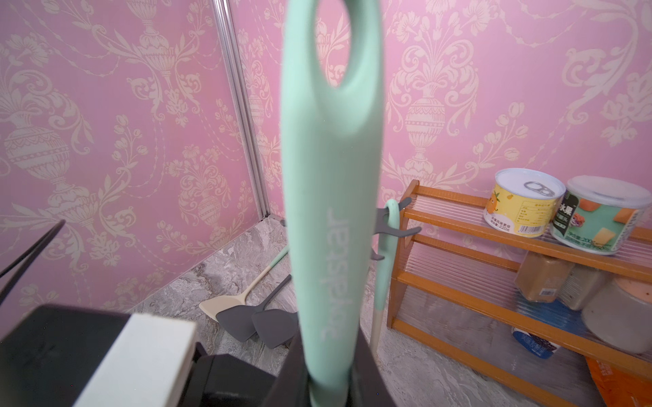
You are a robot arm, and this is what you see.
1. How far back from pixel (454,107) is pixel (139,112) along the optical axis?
Roughly 5.0 inches
